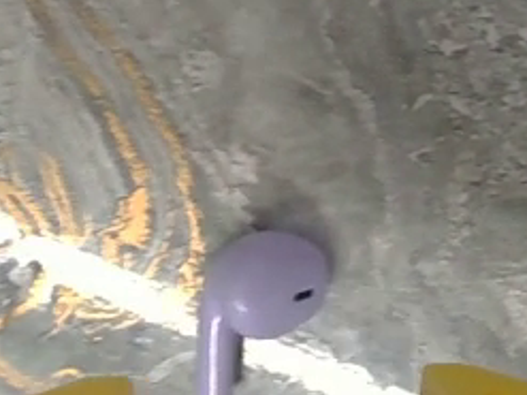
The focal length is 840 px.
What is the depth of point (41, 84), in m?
0.128
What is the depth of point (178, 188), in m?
0.128
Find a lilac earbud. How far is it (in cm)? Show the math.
Pixel: (267, 282)
Opposite edges: (207, 276), (271, 336)
Span in the image = √((271 - 207)² + (336 - 276)²) = 88 px
Real span ≈ 1.3 cm
Depth = focal length · real span / span in the image = 840 · 1.3 / 88 = 12.4 cm
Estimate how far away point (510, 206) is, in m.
0.117
